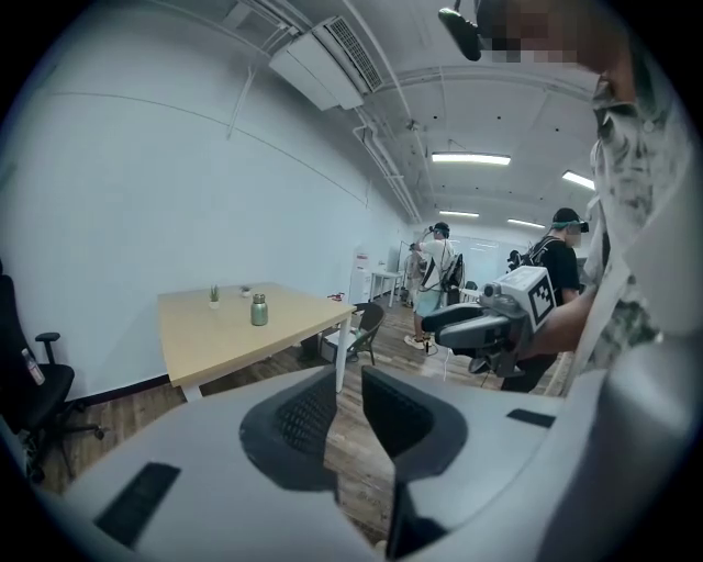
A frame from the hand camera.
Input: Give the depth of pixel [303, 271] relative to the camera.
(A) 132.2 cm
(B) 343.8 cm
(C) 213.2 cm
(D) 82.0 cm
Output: C
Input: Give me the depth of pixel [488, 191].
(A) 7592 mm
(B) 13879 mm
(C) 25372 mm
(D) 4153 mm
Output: D
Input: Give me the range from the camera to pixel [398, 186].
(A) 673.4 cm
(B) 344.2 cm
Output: B
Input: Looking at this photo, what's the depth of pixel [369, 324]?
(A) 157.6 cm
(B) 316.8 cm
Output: A
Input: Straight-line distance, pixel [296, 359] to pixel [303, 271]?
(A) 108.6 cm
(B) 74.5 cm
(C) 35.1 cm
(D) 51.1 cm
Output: A
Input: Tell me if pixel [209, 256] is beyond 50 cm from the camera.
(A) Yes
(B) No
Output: A
